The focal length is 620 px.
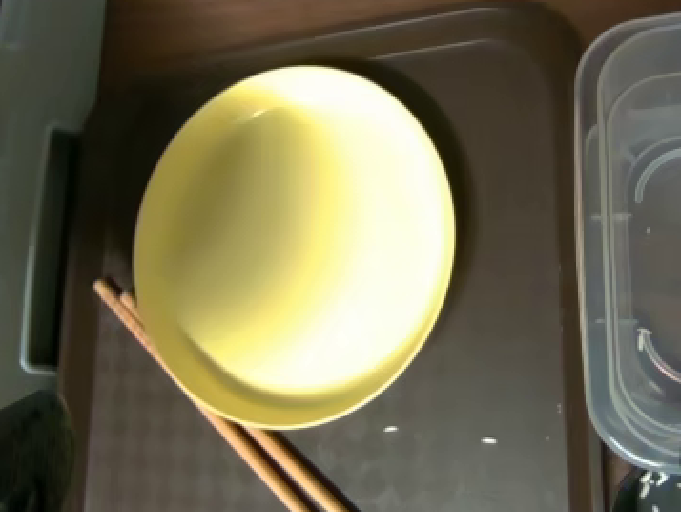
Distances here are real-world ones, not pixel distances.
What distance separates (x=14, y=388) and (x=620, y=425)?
326mm

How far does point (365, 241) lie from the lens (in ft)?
1.042

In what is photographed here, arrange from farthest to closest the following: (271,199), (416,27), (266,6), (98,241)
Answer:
(98,241)
(266,6)
(271,199)
(416,27)

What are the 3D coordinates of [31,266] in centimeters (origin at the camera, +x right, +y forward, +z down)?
(-18.2, 37.4, 0.6)

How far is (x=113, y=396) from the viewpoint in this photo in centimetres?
37.5

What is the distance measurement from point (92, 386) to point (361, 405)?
182mm

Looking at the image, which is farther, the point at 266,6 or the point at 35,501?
the point at 266,6

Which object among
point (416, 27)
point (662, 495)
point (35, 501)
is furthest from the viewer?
point (416, 27)

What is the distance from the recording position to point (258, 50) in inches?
14.31

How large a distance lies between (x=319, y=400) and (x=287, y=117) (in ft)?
0.502

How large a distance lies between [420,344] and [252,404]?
0.099 meters

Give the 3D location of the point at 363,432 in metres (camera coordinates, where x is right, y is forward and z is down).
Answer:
(0.012, 0.309, 0.086)

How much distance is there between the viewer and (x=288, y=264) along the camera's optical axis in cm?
33.5

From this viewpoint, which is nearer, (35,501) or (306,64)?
(35,501)

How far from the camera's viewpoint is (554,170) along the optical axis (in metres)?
0.283

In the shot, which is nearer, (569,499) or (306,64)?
(569,499)

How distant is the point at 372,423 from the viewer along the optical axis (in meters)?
0.307

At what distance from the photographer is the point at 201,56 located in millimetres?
385

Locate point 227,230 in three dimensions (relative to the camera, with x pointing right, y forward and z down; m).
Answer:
(-0.063, 0.354, -0.015)

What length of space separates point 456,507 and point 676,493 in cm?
9.2

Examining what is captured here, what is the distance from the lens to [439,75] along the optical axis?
313 millimetres

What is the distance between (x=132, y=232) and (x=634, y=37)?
11.95 inches

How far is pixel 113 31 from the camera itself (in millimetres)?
421
